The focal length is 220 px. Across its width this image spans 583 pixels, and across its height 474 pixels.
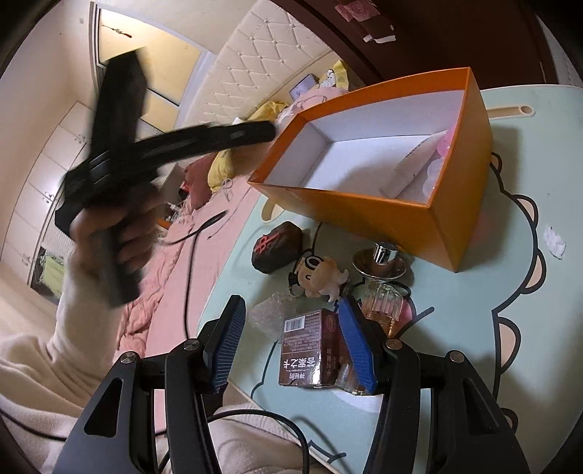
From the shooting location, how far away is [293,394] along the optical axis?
148 millimetres

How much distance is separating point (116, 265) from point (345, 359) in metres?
0.19

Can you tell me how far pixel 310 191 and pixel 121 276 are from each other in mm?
168

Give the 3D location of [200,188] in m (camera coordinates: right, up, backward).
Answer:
(-0.584, 0.366, -1.366)

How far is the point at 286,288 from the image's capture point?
0.22 metres

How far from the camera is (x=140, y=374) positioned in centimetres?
5.7

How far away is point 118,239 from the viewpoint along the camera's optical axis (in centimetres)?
13.8

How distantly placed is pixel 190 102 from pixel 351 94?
1309mm

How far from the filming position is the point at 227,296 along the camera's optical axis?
0.32m

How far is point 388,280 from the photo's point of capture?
0.431 ft

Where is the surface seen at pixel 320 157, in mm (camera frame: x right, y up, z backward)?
(44, 122, -297)

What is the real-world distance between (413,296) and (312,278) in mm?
69

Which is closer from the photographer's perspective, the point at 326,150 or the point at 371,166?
the point at 371,166

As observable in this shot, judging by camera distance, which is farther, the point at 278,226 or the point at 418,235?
the point at 278,226

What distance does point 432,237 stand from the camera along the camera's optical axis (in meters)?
0.09

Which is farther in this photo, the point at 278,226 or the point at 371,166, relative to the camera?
the point at 278,226

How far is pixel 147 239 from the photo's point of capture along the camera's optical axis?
156 mm

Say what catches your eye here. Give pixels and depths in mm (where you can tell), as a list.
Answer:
- dark pouch [277, 246]: 223 mm
- pale green table [528, 328]
- brown carton [305, 354]: 137 mm
- perfume bottle [382, 299]: 122 mm
- small figurine [320, 277]: 151 mm
- orange box [382, 215]: 110 mm
